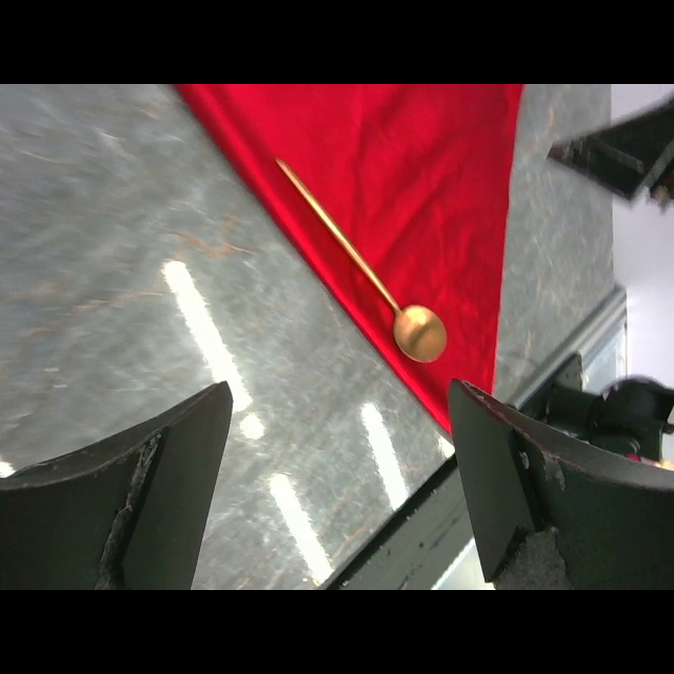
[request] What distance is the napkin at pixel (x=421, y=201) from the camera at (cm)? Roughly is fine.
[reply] 37 cm
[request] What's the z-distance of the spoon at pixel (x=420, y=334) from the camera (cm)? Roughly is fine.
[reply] 37 cm
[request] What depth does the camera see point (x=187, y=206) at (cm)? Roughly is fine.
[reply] 24 cm
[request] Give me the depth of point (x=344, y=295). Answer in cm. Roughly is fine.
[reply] 33 cm
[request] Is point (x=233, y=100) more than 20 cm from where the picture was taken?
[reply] yes
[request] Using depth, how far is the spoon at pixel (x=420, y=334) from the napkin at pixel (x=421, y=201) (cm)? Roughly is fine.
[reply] 12 cm
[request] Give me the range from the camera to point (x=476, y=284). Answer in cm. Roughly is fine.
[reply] 44 cm
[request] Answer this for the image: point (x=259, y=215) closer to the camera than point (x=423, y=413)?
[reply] yes
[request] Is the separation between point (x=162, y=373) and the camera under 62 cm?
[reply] yes
